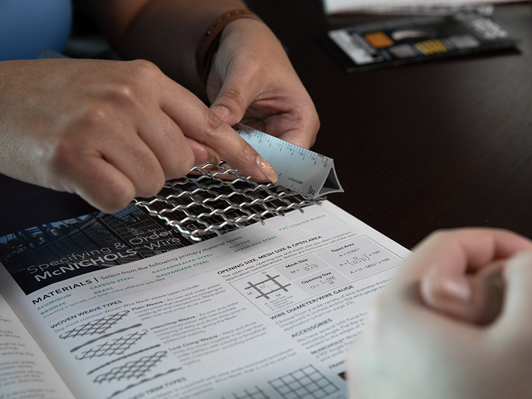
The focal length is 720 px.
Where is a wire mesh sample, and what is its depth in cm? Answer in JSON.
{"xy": [221, 202], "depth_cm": 46.3}
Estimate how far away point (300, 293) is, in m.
0.39
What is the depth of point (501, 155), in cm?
52.0
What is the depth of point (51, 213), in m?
0.45
